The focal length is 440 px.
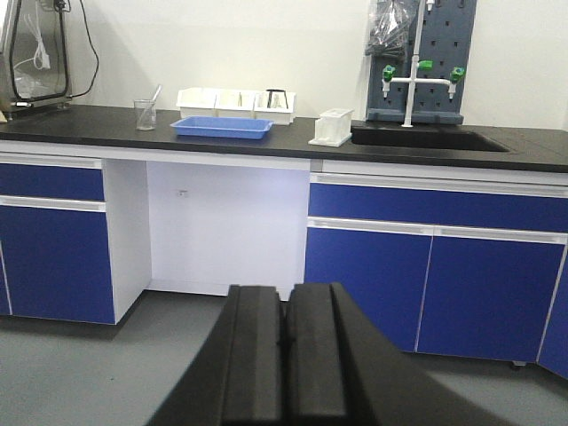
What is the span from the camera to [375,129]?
177.3cm

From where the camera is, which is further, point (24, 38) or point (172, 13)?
point (172, 13)

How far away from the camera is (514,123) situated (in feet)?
6.338

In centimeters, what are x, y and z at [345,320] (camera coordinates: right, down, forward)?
(1.3, 2.6, 9.3)

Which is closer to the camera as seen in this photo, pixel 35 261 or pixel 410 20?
pixel 35 261

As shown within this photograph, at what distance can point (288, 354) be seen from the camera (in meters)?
0.086

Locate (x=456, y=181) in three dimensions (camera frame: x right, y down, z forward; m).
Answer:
(0.513, -0.056, 1.307)

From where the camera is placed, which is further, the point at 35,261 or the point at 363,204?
the point at 35,261

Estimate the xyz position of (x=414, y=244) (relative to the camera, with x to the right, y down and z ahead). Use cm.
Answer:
(40.9, 13.8, 137.9)

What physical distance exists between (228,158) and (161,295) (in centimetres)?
89.9

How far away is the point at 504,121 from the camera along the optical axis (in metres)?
1.933

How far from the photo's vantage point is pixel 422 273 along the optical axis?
1.405 metres

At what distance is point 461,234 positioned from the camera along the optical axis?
1.355m

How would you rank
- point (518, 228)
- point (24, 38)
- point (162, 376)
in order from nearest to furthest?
point (518, 228), point (162, 376), point (24, 38)

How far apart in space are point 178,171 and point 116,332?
0.658m

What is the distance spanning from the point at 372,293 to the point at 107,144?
0.963 m

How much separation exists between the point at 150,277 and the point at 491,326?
1.326 metres

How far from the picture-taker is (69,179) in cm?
143.8

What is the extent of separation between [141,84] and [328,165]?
1.148m

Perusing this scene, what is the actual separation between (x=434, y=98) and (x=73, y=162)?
1439 mm

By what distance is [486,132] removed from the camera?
1749 millimetres

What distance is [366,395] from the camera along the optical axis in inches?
2.72

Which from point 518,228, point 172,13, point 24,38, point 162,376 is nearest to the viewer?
point 518,228
